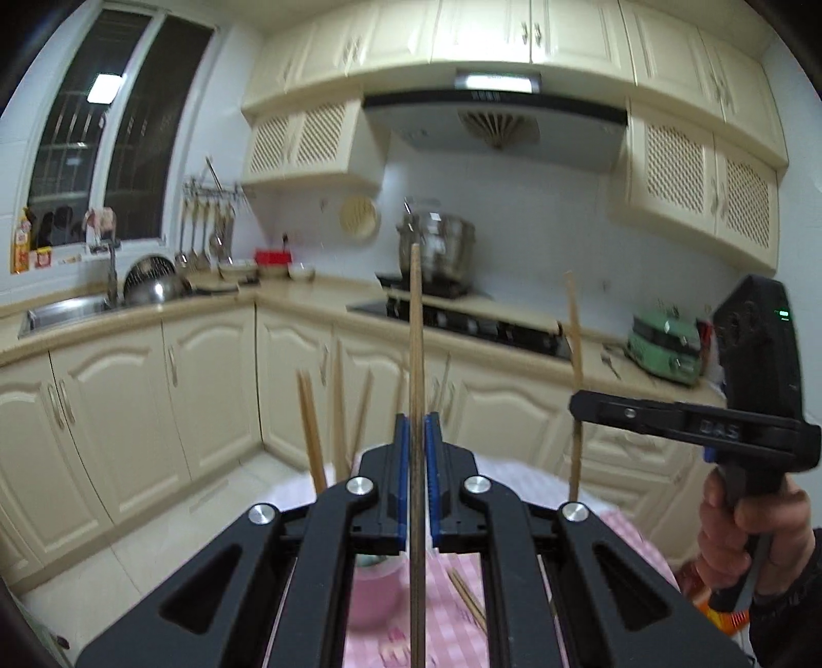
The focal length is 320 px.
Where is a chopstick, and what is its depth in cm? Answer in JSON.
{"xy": [466, 594], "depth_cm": 24.9}
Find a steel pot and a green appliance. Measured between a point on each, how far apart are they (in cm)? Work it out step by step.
Steel pot: pixel (443, 237), depth ≈ 105.2 cm
Green appliance: pixel (663, 344), depth ≈ 77.0 cm
Offset in the image plane ≈ 77.6 cm
Depth offset = 105.2 − 77.0 = 28.2 cm
Distance = √(offset in the image plane² + depth offset²) = √(77.6² + 28.2²) = 82.6 cm
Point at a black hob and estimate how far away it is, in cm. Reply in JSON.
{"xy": [449, 321], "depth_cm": 99.4}
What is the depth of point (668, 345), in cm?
75.4
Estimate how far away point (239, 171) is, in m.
1.387
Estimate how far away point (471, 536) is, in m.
0.065
